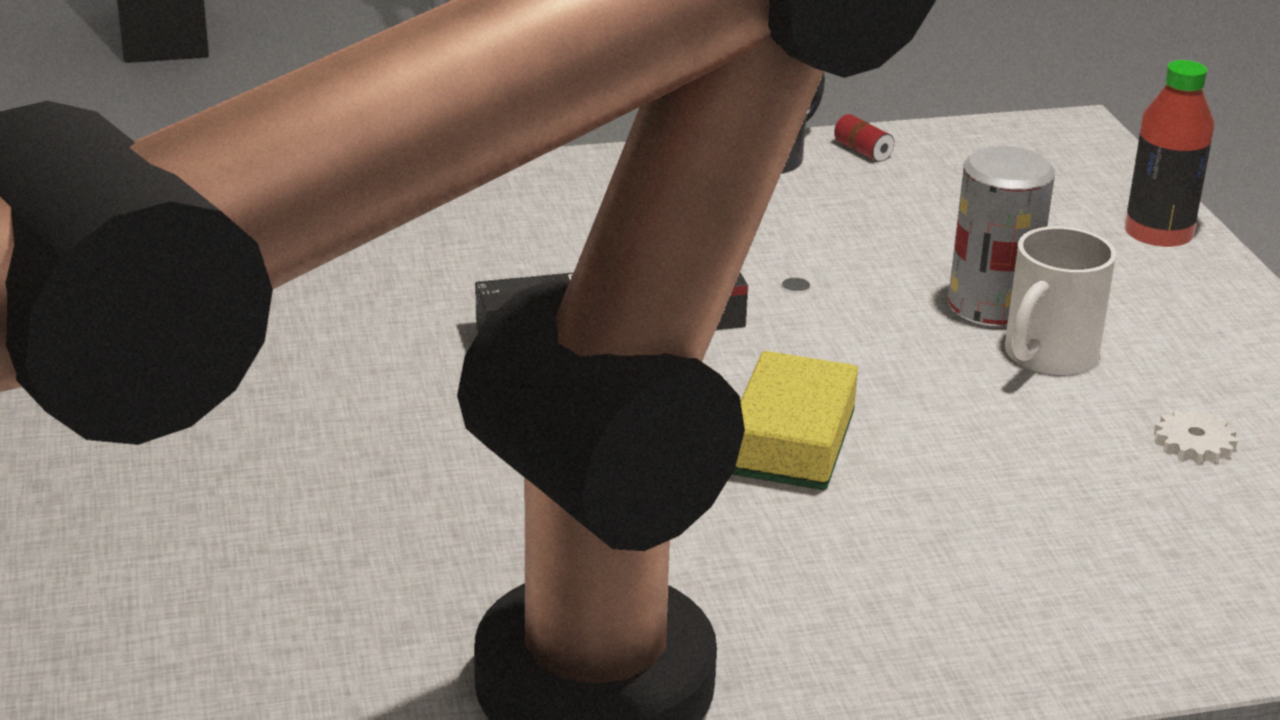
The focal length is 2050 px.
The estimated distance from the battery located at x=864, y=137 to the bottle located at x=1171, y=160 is 27 cm.
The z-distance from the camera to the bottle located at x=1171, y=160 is 161 cm.
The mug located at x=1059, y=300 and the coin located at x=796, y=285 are 22 cm apart.
